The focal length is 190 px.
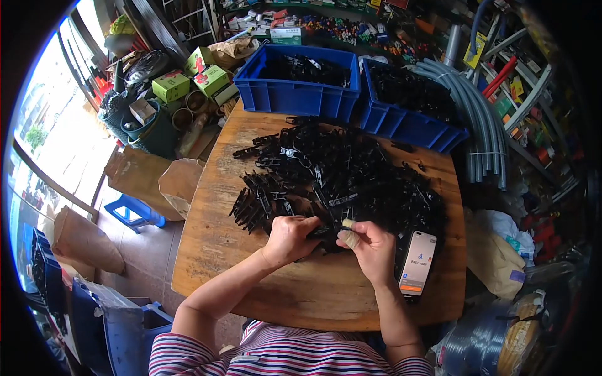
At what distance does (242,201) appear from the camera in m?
0.41

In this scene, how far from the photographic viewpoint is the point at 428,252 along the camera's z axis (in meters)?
0.35

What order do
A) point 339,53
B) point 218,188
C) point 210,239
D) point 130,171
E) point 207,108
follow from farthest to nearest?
point 207,108, point 130,171, point 339,53, point 218,188, point 210,239

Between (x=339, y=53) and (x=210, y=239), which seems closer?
(x=210, y=239)

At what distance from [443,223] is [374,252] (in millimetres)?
297

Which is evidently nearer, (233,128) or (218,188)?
(218,188)

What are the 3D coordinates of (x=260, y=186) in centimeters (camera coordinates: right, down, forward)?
(-9.5, -1.9, 41.8)

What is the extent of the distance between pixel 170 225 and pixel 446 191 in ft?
5.18

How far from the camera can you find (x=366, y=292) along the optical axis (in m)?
0.35

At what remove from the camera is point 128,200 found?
32.81 inches

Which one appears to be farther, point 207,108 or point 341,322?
point 207,108

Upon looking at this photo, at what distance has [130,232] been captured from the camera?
1056mm

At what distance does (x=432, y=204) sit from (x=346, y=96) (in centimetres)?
34.7

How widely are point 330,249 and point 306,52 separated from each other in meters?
0.62

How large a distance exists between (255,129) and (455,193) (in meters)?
0.63

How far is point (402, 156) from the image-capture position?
0.49 metres

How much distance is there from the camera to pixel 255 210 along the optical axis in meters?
0.40

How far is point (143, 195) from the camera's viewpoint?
28.96 inches

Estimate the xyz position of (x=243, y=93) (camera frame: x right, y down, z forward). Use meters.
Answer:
(-0.169, -0.290, 0.473)

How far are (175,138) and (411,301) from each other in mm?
1382

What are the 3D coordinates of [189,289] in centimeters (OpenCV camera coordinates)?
(-24.6, 20.4, 32.8)

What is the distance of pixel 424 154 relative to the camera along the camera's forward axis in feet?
1.65

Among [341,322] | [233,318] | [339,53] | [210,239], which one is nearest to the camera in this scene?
[341,322]
